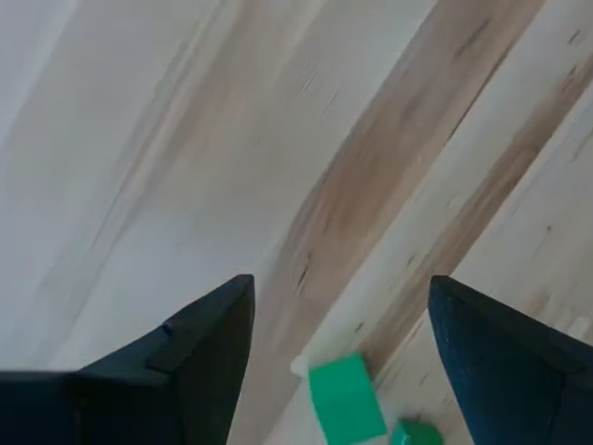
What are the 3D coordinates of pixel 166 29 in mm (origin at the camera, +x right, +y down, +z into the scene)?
(-60, -89, 187)

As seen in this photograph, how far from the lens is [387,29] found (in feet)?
0.622

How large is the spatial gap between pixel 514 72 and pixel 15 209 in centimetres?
25.6

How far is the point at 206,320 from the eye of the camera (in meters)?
0.077

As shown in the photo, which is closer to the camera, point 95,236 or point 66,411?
point 66,411

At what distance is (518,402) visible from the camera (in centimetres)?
6.7

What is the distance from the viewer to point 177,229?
20.5cm

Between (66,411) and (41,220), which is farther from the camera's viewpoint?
(41,220)

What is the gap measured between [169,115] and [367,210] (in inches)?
4.24

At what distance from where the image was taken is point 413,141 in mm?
200

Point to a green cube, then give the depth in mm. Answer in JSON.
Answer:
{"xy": [345, 396], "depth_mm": 194}

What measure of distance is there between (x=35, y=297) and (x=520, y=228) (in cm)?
25.7

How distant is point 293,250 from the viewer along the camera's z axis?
0.208 meters

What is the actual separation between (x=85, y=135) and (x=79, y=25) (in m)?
0.049

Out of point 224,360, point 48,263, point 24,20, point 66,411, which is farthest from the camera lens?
point 48,263

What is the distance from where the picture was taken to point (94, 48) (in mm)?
188

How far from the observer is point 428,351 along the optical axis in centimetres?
22.1

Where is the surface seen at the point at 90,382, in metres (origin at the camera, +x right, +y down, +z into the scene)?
(-0.021, 0.016, 0.041)
